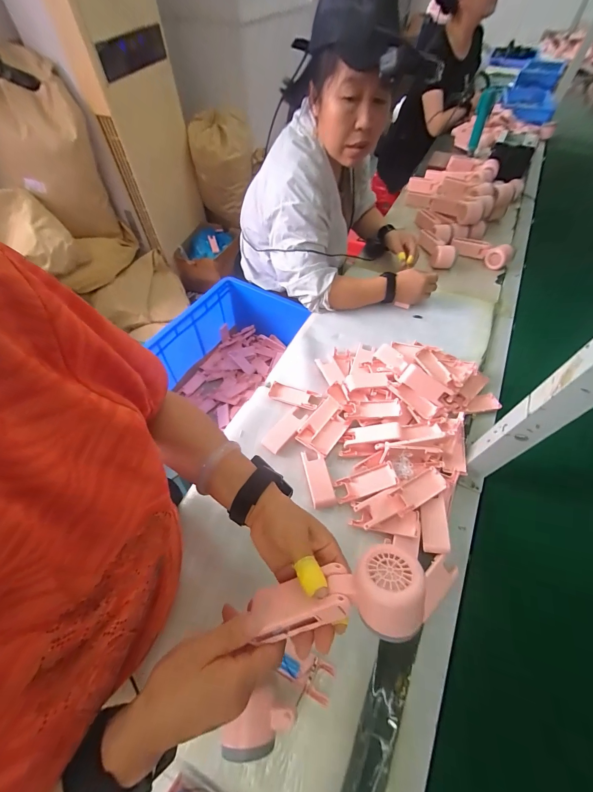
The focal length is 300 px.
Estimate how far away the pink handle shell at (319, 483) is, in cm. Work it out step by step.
Edges: (309, 452), (323, 508)
True span ≈ 10.1 cm
Span in the image = √((323 − 309)² + (508 − 452)²) = 58 px
Depth = focal length × true span / span in the image = 300 × 10.1 / 58 = 52.2 cm
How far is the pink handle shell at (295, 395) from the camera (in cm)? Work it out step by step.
Edges: (269, 389), (319, 403)
True span ≈ 10.6 cm
Span in the image = √((319 − 269)² + (403 − 389)²) = 52 px
Depth = focal length × true span / span in the image = 300 × 10.6 / 52 = 61.2 cm
